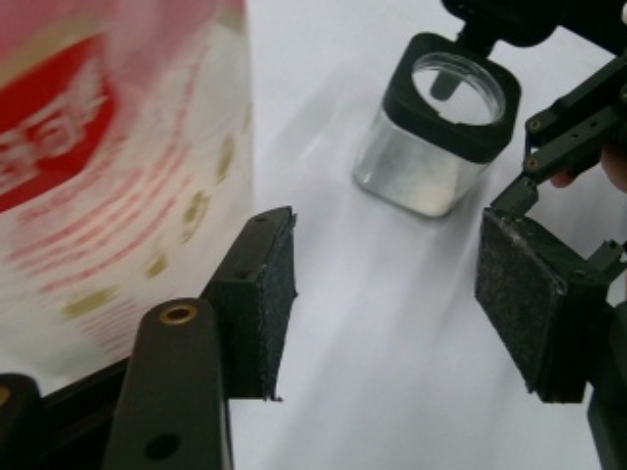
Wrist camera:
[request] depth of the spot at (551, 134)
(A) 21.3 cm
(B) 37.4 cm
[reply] A
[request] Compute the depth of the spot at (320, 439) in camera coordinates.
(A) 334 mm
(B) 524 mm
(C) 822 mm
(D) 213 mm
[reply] D
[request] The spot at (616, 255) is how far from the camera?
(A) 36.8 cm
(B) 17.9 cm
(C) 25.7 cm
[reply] B
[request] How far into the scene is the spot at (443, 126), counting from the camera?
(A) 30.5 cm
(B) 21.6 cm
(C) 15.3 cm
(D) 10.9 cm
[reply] B
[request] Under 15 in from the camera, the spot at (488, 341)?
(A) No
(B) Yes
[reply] B
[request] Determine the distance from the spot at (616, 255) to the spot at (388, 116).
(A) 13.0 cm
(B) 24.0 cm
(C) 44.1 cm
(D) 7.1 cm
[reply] A
